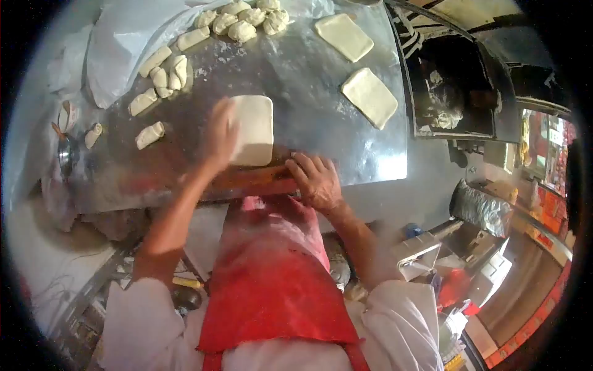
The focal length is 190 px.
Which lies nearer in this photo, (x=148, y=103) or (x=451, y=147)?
(x=148, y=103)

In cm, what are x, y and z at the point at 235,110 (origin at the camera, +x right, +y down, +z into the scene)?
(-13.3, -18.2, 40.5)

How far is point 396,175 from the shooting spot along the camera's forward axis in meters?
0.513

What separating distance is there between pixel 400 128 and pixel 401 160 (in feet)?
0.313

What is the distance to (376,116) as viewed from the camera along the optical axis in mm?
450

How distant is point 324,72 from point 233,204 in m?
0.550

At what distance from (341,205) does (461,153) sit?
1.738m

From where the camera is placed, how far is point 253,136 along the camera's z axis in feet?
1.410

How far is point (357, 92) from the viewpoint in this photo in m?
0.429

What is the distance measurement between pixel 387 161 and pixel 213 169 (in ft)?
1.493

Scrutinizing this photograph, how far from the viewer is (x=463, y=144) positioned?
1166 mm

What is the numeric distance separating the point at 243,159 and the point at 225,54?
287 millimetres

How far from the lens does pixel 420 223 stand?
4.686 feet

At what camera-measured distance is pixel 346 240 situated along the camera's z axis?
0.402m

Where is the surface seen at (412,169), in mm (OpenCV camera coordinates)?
(1130, -177, 1521)

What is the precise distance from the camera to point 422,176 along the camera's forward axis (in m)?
1.554

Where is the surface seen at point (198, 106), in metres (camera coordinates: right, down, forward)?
(-0.242, -0.212, 0.415)

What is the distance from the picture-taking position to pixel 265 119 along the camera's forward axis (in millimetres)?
424

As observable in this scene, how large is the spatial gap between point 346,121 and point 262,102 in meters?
0.216
